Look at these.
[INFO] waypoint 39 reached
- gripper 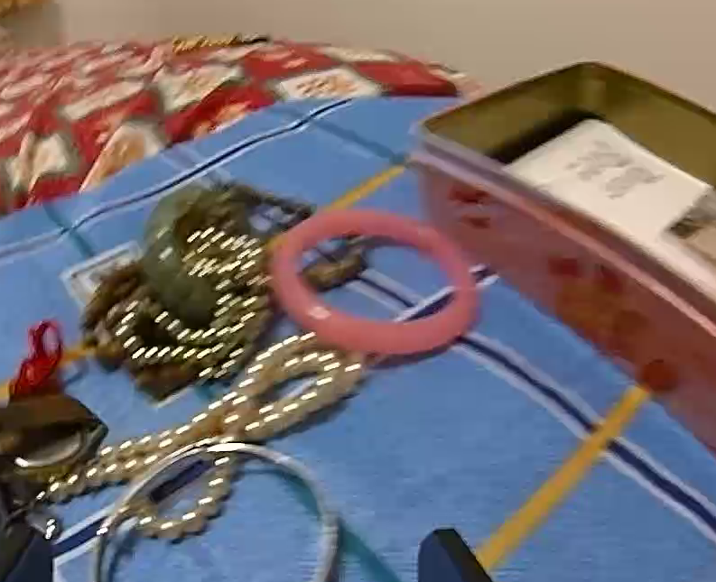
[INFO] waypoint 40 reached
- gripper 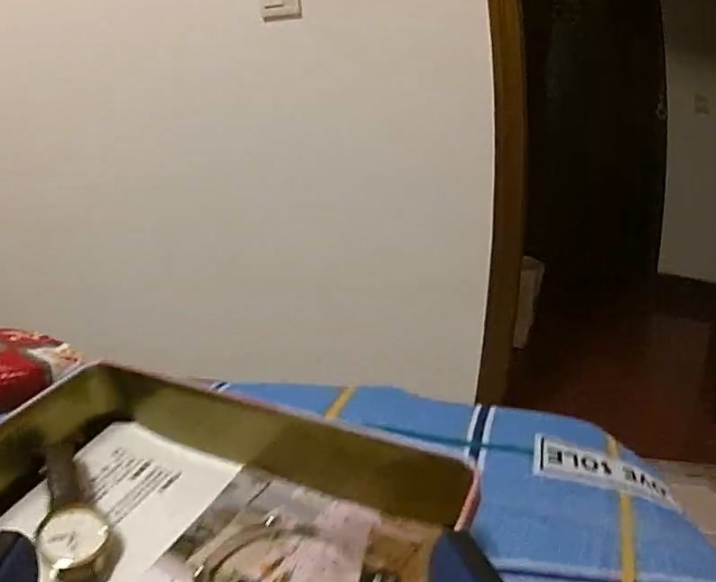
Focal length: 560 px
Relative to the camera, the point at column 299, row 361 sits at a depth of 137.9 centimeters.
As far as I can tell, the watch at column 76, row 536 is 19.1 centimeters from the camera.
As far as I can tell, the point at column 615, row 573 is 18.9 centimeters from the camera.
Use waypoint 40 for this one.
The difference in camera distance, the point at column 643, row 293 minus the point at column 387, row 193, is 152.3 centimeters.
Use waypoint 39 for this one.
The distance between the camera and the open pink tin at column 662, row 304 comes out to 15.3 centimeters.
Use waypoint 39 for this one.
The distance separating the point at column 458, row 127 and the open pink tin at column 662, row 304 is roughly 12.6 centimeters.
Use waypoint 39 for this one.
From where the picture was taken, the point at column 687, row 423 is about 15.8 centimeters away.
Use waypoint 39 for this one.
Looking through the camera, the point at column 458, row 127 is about 24.3 centimeters away.
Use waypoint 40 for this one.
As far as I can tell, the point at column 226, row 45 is 114.9 centimeters from the camera.
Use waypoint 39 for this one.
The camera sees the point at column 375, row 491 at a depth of 14.6 centimeters.
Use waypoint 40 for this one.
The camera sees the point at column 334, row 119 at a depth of 117.6 centimeters.
